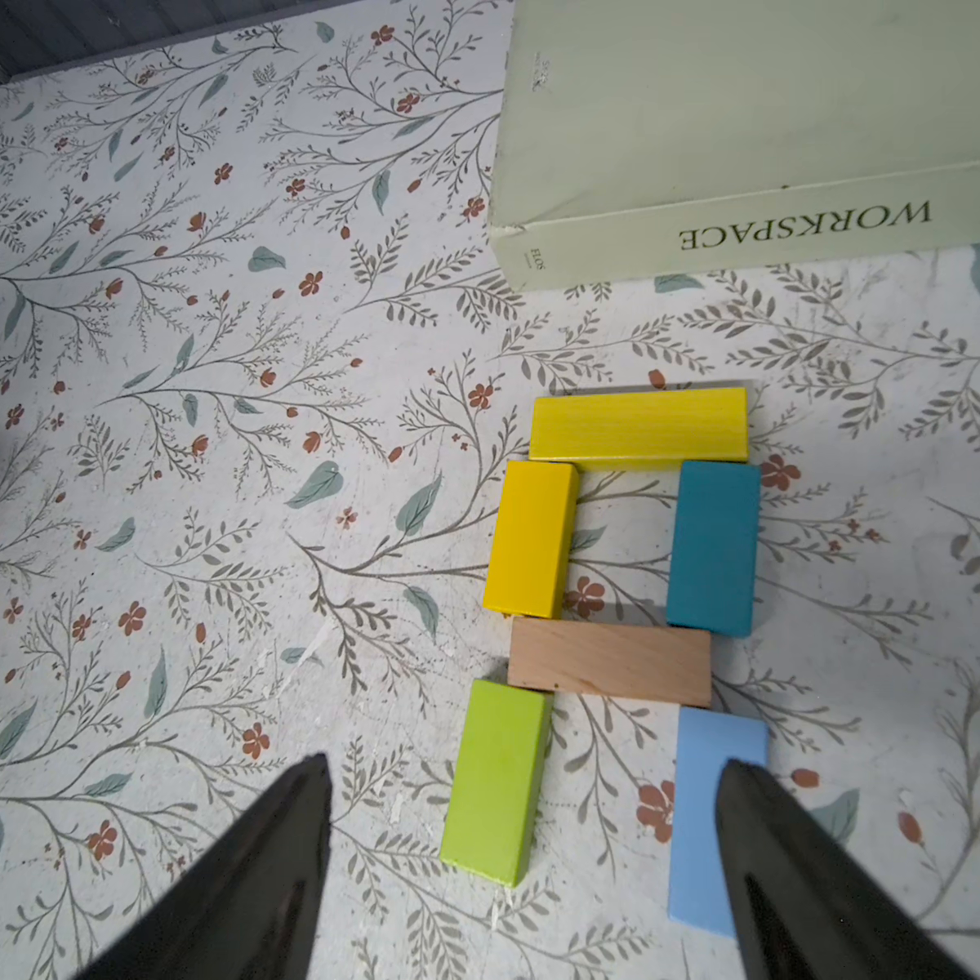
Input: left or right for the pale green book at <873, 111>
Options: left | right
Output: right
Input: How far is the pale green book at <873, 111> in front of your fingers, counting only the gripper's forward direction?
Options: 0.112 m | 0.191 m
Output: 0.191 m
Input: up or down in the picture so the gripper points at the pale green book at <873, 111>
Options: up | down
Output: up
